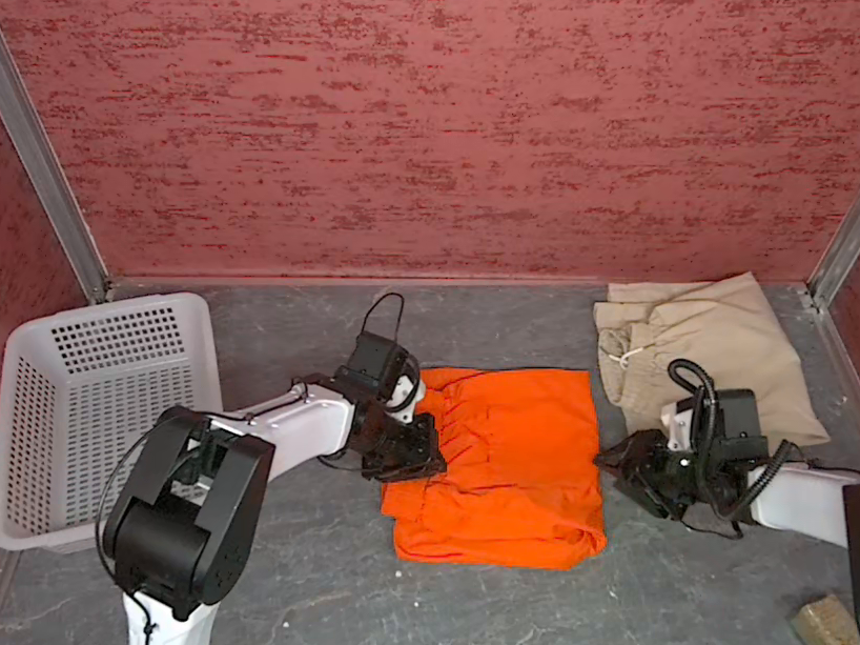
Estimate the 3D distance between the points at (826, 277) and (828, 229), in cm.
8.2
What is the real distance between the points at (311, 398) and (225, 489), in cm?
18.3
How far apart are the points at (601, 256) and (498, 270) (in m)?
0.168
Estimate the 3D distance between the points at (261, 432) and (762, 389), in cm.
78.5
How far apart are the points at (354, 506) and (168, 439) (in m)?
0.443
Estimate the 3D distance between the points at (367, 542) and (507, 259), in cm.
52.6
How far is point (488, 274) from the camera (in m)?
1.269
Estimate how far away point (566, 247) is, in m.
1.224
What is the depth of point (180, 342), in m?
1.112
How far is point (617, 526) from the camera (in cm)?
96.5
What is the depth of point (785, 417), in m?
1.035
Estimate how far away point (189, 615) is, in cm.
55.9
